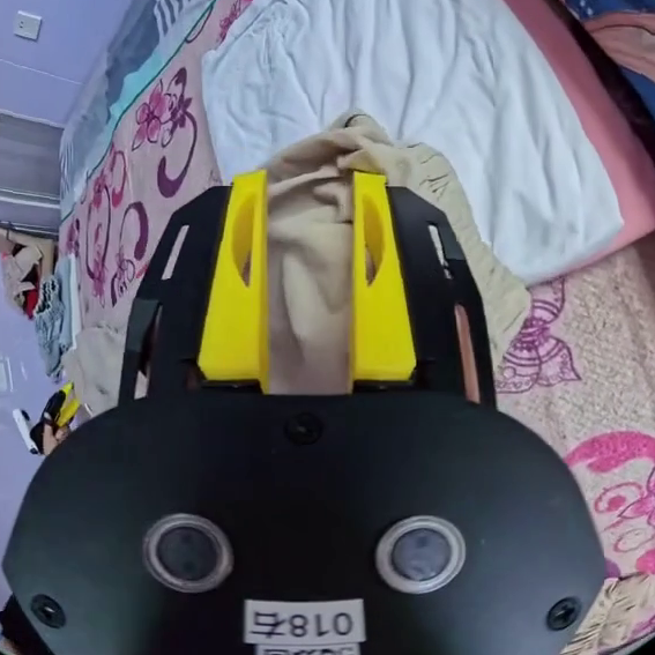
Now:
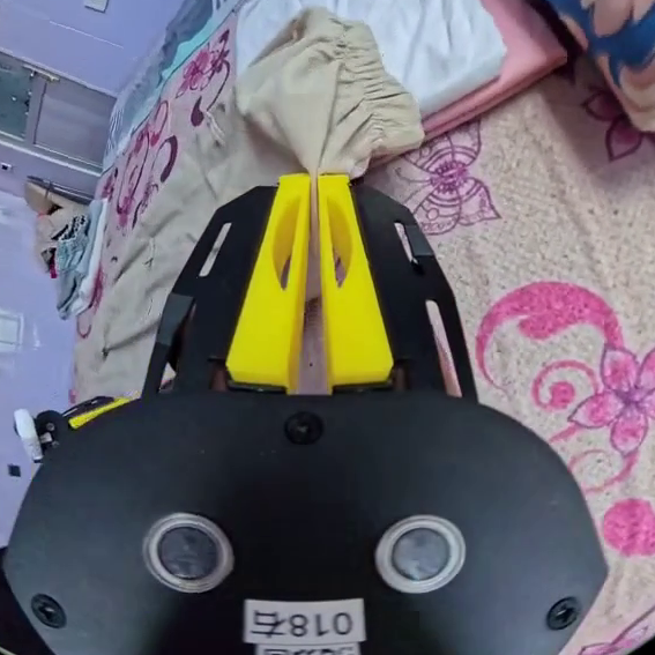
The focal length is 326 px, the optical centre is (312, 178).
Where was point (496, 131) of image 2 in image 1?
[582, 287]
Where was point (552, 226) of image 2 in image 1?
[628, 387]
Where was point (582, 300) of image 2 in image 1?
[642, 442]
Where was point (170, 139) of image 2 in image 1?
[136, 205]
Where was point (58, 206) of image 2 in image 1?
[21, 245]
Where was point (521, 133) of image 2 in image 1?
[609, 292]
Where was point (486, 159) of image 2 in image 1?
[570, 318]
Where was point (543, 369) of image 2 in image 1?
[603, 491]
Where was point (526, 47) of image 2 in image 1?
[638, 210]
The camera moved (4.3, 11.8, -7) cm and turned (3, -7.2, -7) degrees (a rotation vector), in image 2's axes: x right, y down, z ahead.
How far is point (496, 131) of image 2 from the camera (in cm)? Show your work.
Match in image 1: (582, 287)
Lens distortion: too large to triangulate
Depth: about 18.7 cm
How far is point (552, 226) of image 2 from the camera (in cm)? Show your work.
Match in image 1: (628, 387)
Lens distortion: too large to triangulate
Depth: about 14.7 cm
